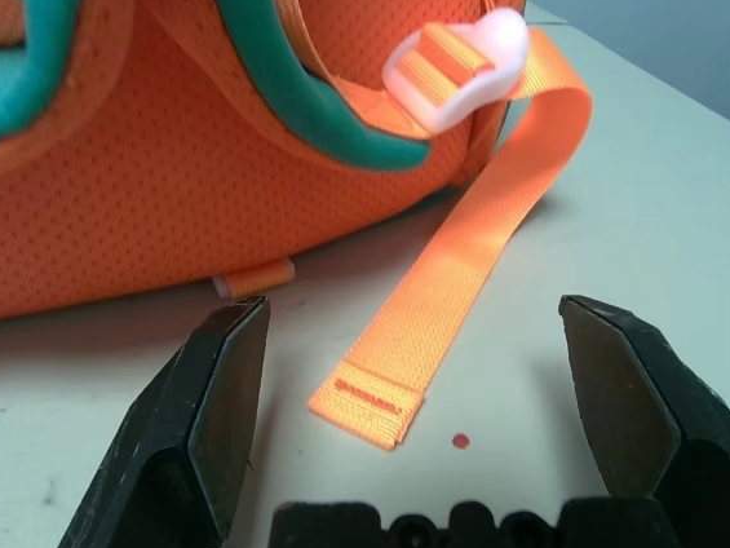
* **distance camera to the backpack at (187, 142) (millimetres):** 125
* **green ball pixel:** not visible
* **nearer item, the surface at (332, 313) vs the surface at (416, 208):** surface at (332, 313)
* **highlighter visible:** N
